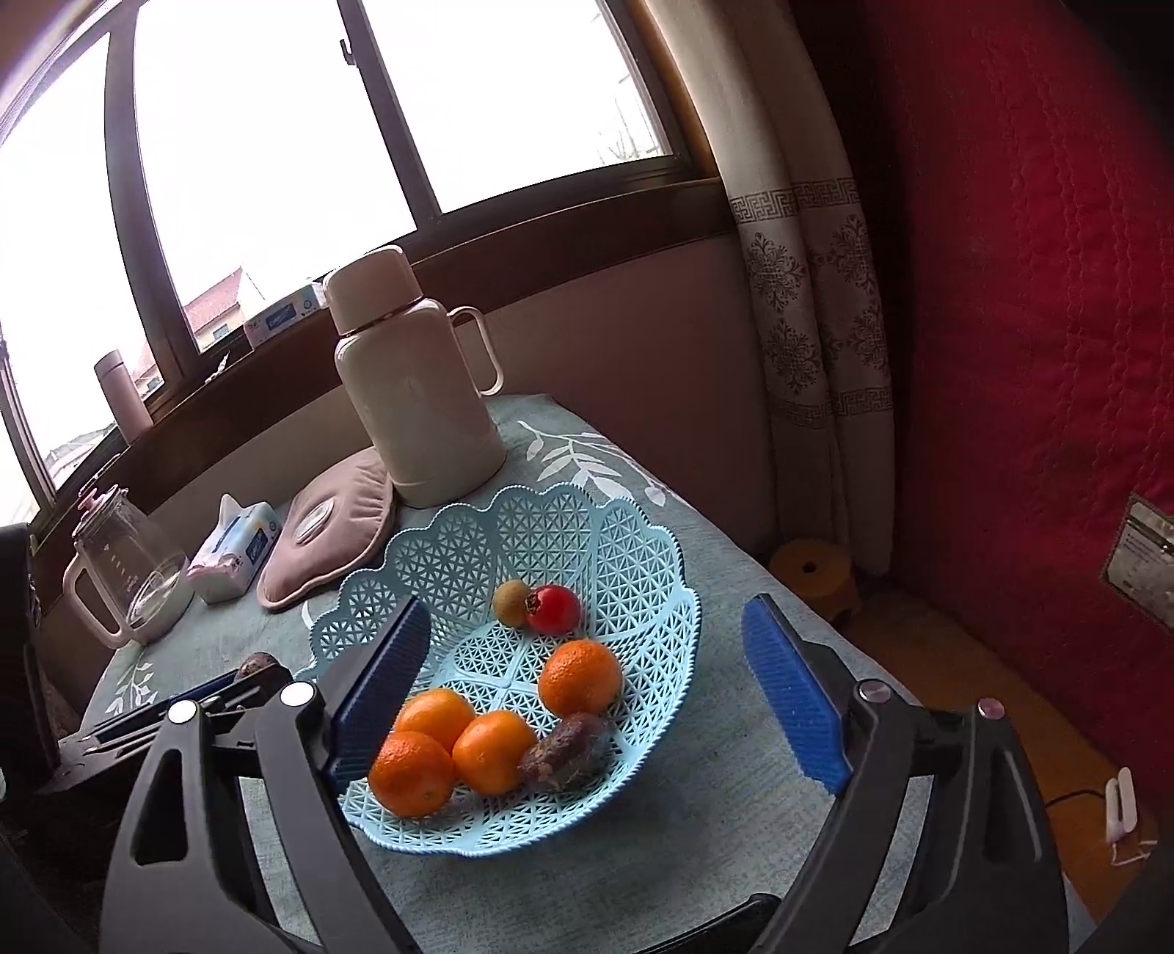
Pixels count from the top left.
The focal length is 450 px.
[INFO] the light blue lattice fruit basket or the yellow stool farther away: The yellow stool.
[INFO] required jaw opening for the small red tomato: 30 millimeters.
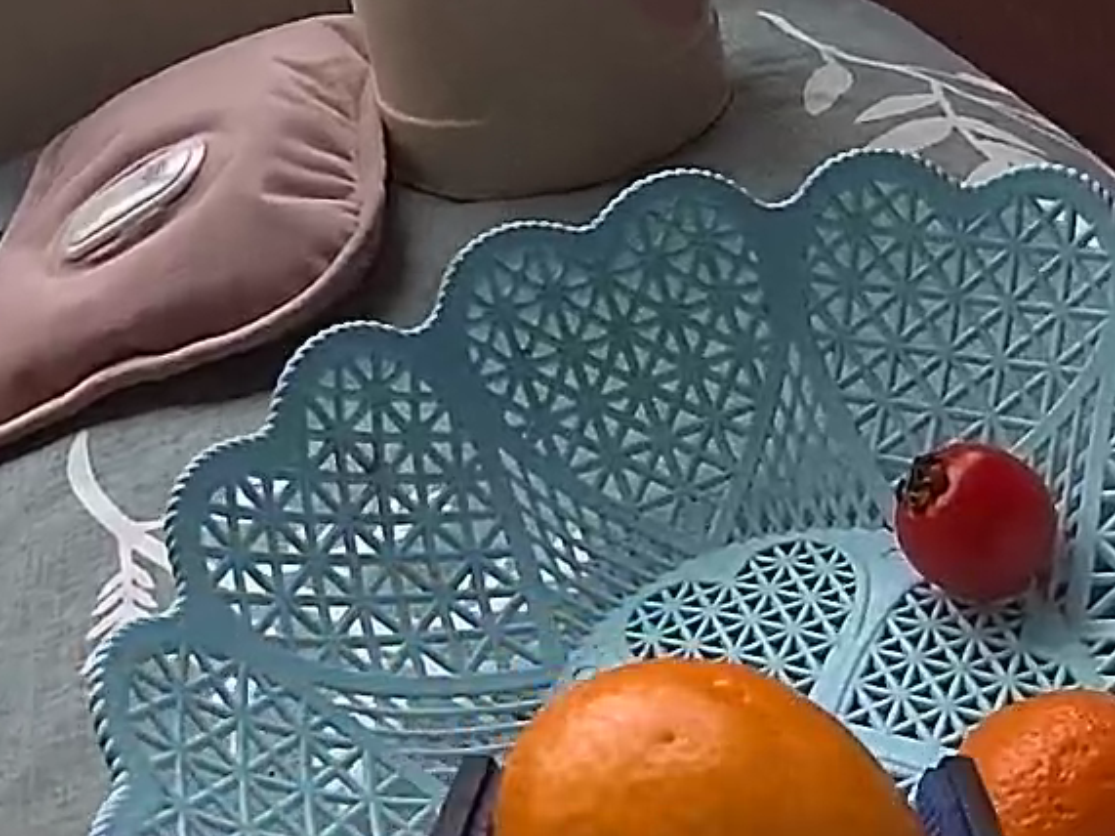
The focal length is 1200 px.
[INFO] the red fruit near (975, 520) or the light blue lattice basket farther away: The light blue lattice basket.
[INFO] required jaw opening for the red fruit near (975, 520): 32 millimeters.
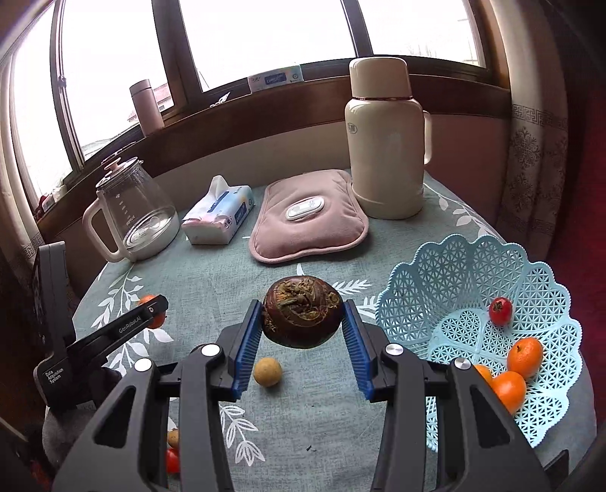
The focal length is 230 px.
[INFO] the small red fruit near (495, 313) or the dark brown round fruit near (302, 308) farther away: The small red fruit.
[INFO] required jaw opening for the dark brown round fruit near (302, 308): 40 millimeters.
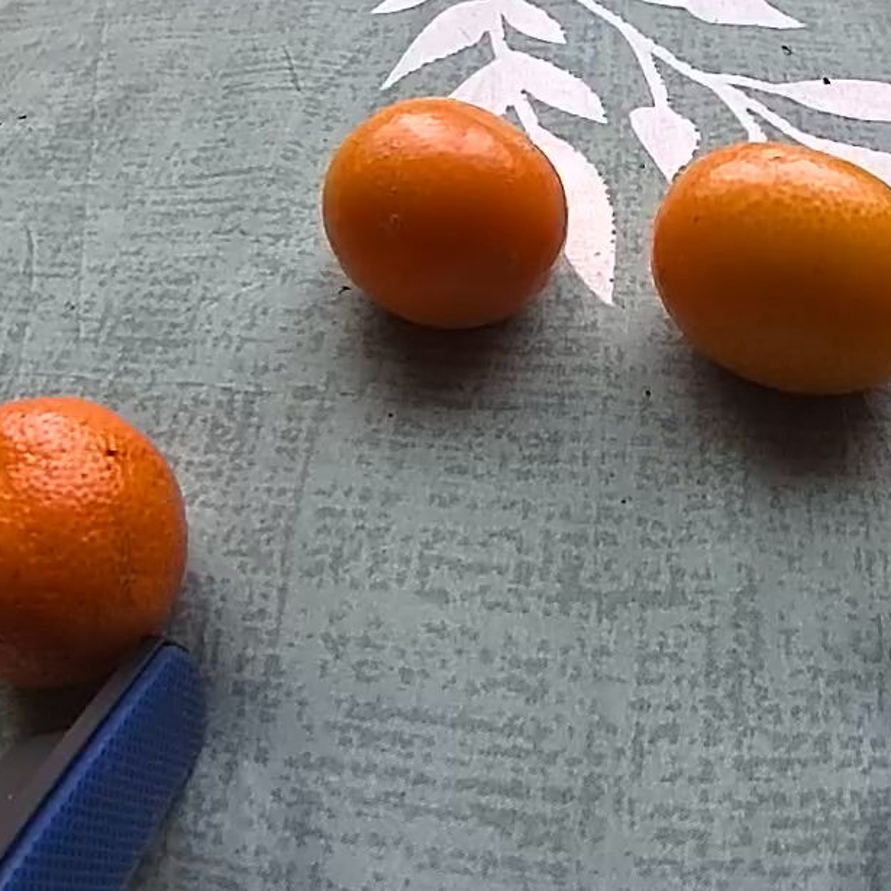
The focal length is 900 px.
[INFO] required jaw opening for the large orange near (439, 199): 38 millimeters.
